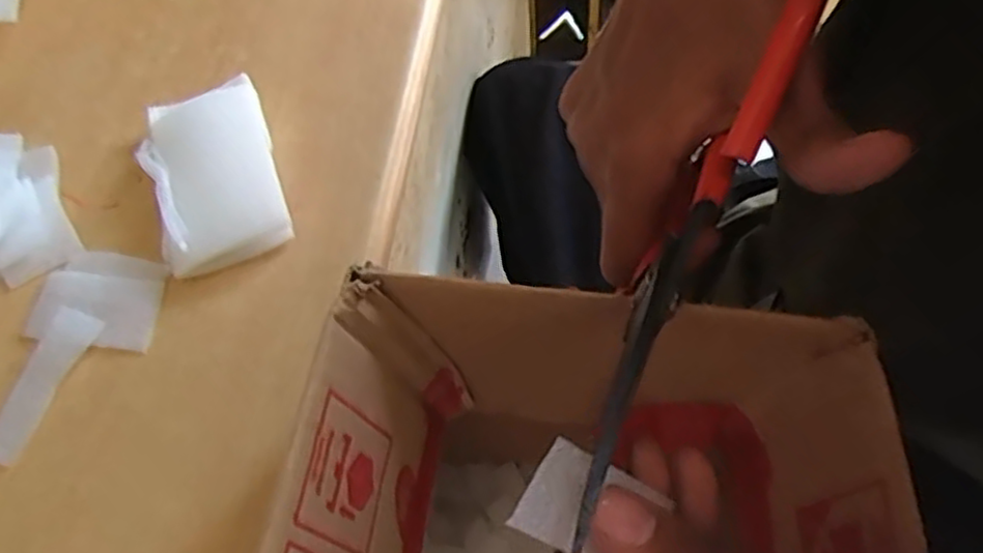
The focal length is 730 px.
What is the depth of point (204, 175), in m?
0.321
